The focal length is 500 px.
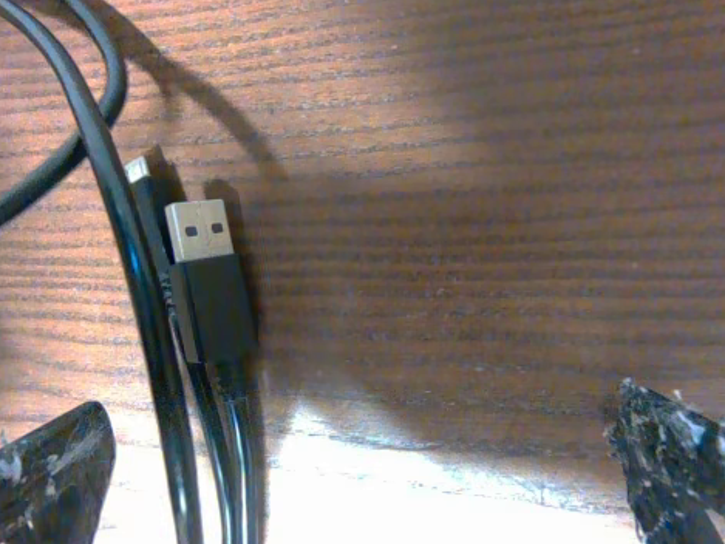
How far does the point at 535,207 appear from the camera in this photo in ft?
0.335

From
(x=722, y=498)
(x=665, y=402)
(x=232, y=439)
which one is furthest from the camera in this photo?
(x=232, y=439)

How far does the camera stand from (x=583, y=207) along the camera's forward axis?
10.1cm

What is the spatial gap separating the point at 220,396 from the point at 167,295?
0.026 meters

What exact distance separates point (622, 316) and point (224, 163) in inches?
3.57

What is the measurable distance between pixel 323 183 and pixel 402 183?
0.017m

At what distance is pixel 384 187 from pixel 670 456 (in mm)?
70

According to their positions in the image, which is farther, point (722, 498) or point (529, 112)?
point (529, 112)

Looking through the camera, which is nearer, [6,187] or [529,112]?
[529,112]

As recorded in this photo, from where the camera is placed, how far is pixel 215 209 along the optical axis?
0.111 m

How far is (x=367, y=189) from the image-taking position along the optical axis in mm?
108

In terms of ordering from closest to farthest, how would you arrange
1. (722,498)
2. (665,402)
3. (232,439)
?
(722,498)
(665,402)
(232,439)

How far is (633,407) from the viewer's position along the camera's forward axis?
9.6 centimetres

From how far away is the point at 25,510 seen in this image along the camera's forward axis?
0.228 feet

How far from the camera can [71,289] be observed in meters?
0.123

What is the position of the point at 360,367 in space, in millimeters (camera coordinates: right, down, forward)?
(0, 21, 110)

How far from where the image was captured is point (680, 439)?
0.258ft

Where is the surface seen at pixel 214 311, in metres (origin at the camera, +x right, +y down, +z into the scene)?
(-0.031, 0.008, 0.104)

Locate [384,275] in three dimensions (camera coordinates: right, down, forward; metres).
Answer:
(0.005, 0.001, 0.109)

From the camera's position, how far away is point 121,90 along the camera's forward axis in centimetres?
11.6

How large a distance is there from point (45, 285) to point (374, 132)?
0.090m

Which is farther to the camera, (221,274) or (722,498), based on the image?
(221,274)

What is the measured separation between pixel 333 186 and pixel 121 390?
72 millimetres
